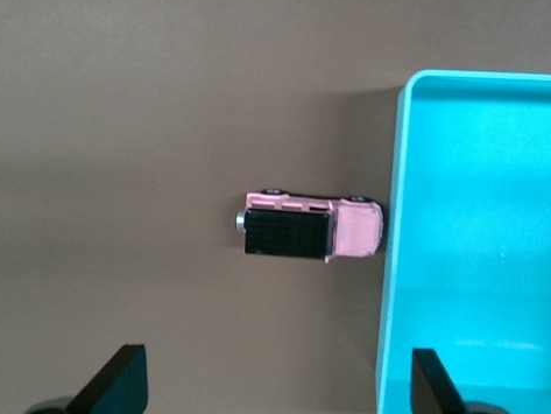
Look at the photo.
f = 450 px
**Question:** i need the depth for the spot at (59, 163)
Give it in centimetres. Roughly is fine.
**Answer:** roughly 41 cm

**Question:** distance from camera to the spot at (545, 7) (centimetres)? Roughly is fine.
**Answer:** roughly 33 cm

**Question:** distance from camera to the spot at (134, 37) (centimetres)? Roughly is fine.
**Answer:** roughly 37 cm

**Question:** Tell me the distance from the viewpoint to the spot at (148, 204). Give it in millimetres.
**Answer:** roughly 409 mm

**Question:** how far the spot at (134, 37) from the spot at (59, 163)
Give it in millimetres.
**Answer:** roughly 130 mm

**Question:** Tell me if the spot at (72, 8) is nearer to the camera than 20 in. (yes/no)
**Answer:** yes

